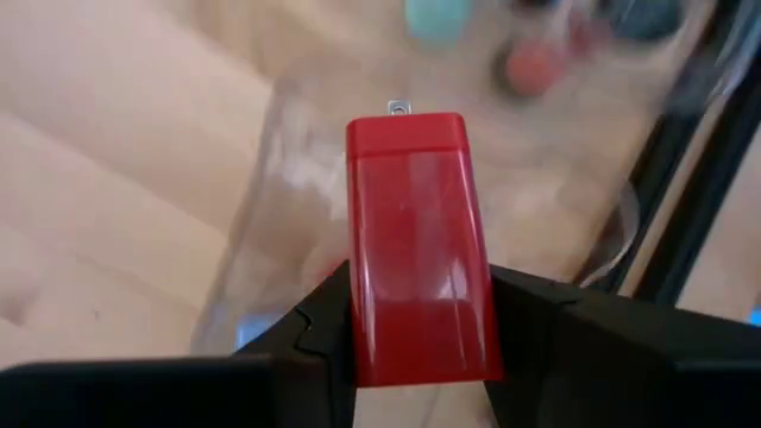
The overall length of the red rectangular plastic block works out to 2.2 inches.
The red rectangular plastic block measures 1.1 inches across.
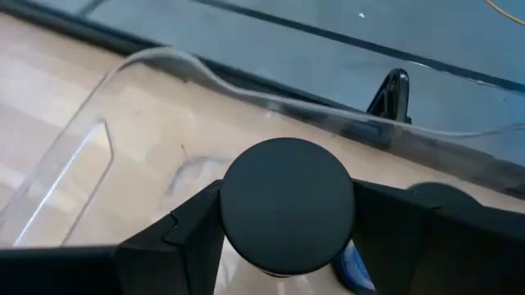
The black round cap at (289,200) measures 1.7 inches across.
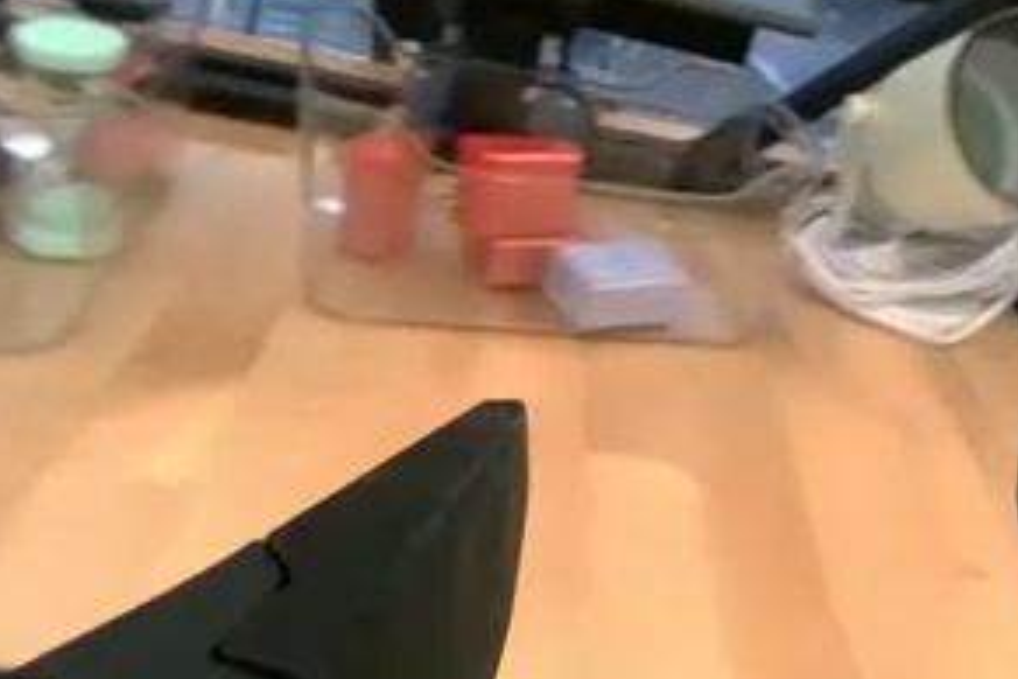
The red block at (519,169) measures 2.3 inches across.
